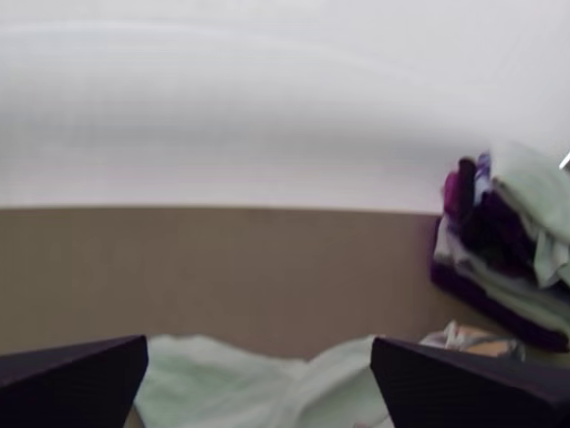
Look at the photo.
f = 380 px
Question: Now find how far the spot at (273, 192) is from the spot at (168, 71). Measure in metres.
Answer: 0.281 metres

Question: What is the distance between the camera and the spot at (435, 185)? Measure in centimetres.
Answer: 77.2 centimetres

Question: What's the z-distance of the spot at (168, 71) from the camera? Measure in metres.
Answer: 0.424 metres

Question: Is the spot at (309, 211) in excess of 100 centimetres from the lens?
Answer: no

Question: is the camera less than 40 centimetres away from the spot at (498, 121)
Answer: no

